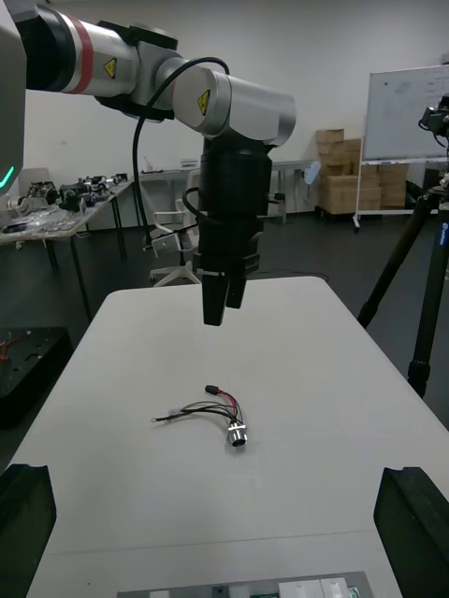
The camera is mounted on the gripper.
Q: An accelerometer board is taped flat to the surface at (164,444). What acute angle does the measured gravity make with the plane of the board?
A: About 90°.
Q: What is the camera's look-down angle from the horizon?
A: About 24°.
